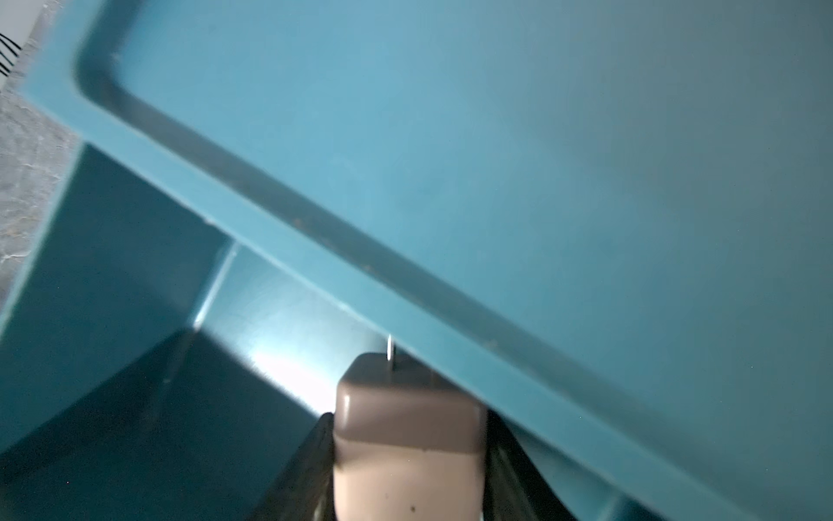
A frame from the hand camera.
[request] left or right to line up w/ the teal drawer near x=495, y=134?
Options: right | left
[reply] right
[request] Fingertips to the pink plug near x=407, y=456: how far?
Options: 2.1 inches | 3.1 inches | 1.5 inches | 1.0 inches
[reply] 1.0 inches
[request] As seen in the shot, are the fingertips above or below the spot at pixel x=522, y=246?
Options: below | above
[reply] below
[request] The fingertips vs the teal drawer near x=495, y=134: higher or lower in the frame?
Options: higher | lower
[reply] lower
